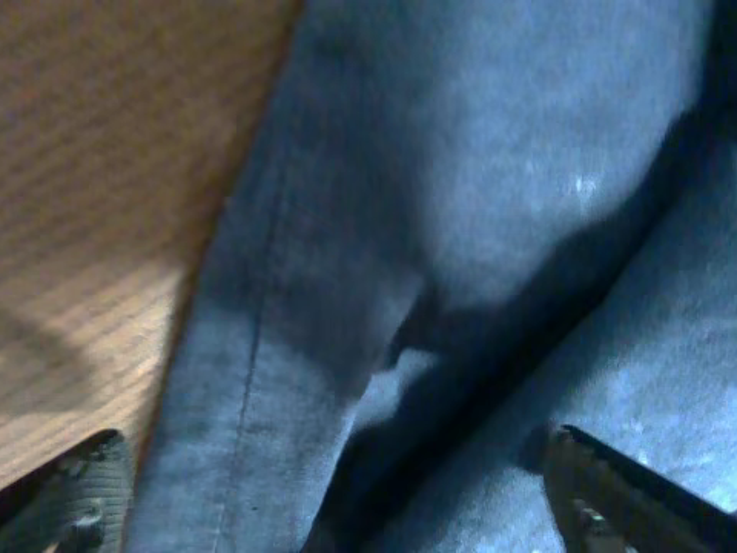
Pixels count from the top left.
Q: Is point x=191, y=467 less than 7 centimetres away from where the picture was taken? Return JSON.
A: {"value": false}
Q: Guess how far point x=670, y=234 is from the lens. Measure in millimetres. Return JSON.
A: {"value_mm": 116}
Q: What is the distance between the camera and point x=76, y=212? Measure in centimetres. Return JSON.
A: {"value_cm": 8.7}
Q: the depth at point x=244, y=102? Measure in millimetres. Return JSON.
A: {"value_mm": 90}
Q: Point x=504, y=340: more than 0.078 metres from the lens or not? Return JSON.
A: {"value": true}
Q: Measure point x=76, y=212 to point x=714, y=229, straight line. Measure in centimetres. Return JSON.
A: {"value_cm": 13.2}
